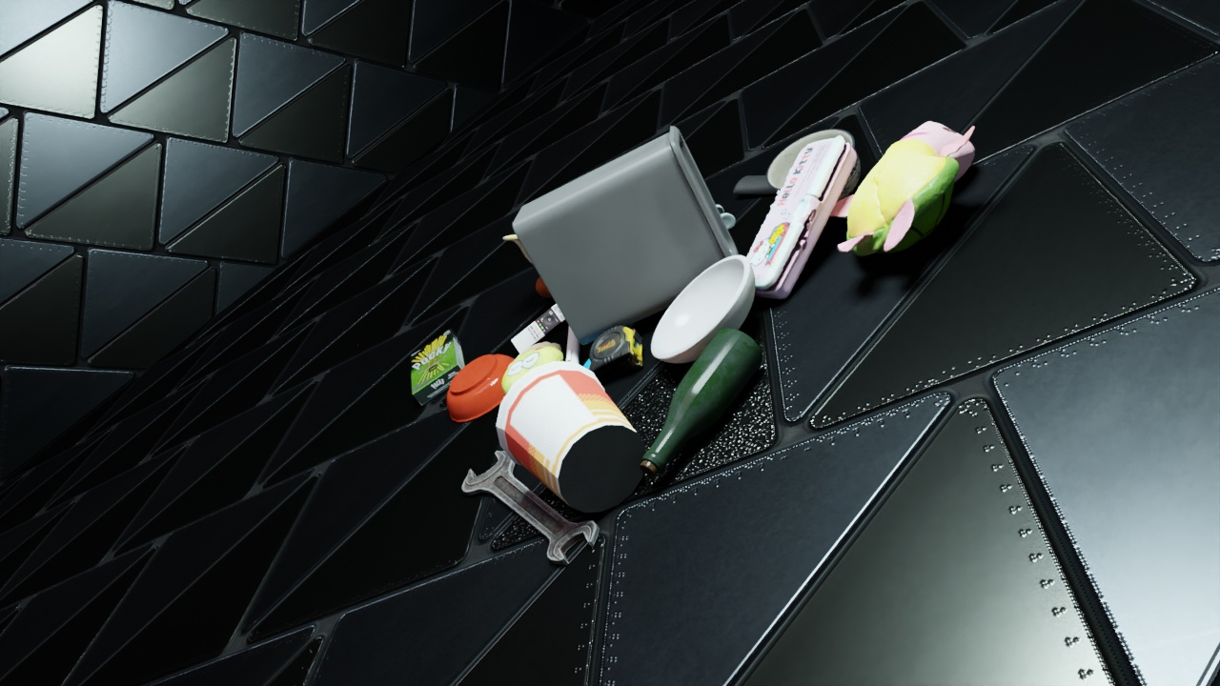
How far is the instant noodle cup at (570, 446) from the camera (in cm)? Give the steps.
Opposite edges: (515, 382), (632, 493)
True size across the line of sight ~ 16.1 cm
Size in the image = sqrt((632 - 515)**2 + (493 - 382)**2) = 161 px
Focal length ~ 870 px
Depth = focal length * true size / size in the image = 870 * 16.1 / 161 = 87.0 cm
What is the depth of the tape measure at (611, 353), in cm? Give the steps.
Opposite edges: (615, 326), (615, 378)
True size across the line of sight ~ 6.3 cm
Size in the image = 378 - 326 = 52 px
Depth = focal length * true size / size in the image = 870 * 6.3 / 52 = 105.4 cm
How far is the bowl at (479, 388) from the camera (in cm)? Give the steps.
Opposite edges: (479, 356), (479, 417)
True size across the line of sight ~ 8.4 cm
Size in the image = 417 - 356 = 61 px
Depth = focal length * true size / size in the image = 870 * 8.4 / 61 = 119.8 cm
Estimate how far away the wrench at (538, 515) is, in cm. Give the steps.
Opposite edges: (464, 478), (569, 561)
True size across the line of sight ~ 14.3 cm
Size in the image = sqrt((569 - 464)**2 + (561 - 478)**2) = 134 px
Depth = focal length * true size / size in the image = 870 * 14.3 / 134 = 92.8 cm
